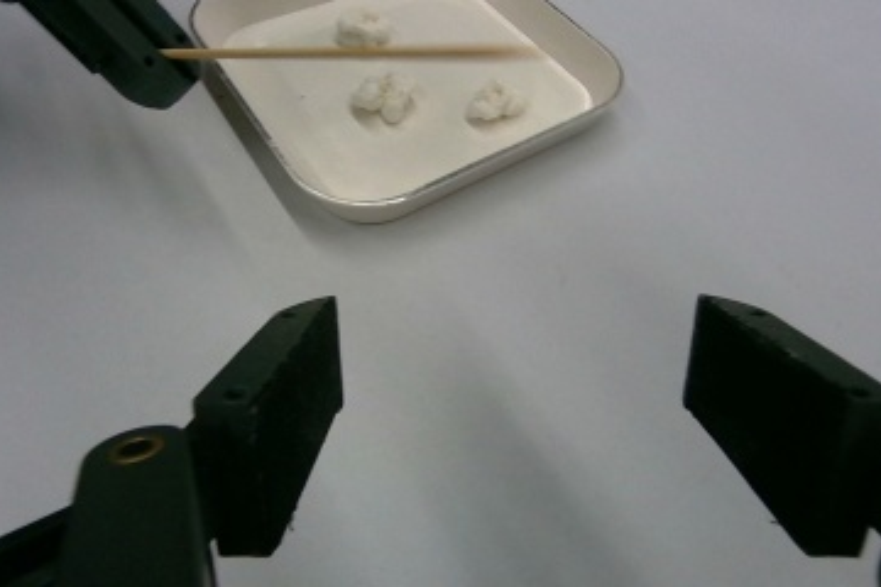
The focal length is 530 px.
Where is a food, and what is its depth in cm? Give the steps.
Pixel: (382, 96)
Endpoints: (363, 84), (410, 105)
Apparent span = √((410 − 363)² + (105 − 84)²) = 51 px
Physical span ≈ 2.1 cm
Depth = focal length × physical span / apparent span = 530 × 2.1 / 51 = 21.8 cm
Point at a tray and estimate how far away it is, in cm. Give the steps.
Pixel: (375, 167)
Endpoints: (223, 111), (600, 111)
Apparent span = 600 − 223 = 377 px
Physical span ≈ 15.5 cm
Depth = focal length × physical span / apparent span = 530 × 15.5 / 377 = 21.8 cm
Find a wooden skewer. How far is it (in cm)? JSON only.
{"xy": [419, 52], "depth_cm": 24.8}
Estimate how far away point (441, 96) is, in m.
0.233
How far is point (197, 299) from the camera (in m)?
0.173
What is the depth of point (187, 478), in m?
0.058
